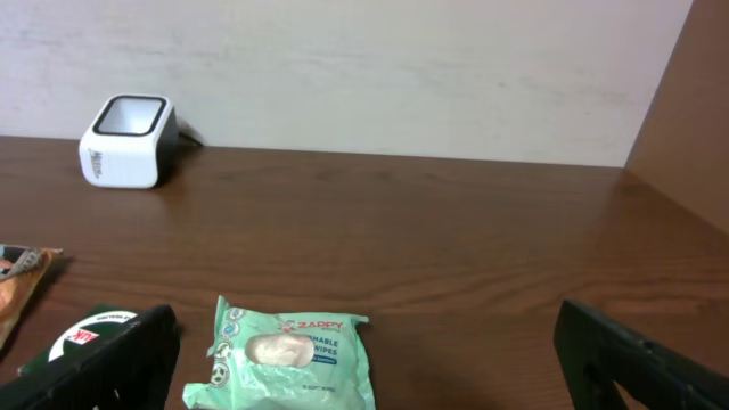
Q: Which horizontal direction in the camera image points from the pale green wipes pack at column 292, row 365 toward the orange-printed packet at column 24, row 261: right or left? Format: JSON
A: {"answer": "left"}
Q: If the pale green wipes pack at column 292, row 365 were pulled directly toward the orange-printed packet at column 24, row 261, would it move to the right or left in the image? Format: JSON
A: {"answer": "left"}
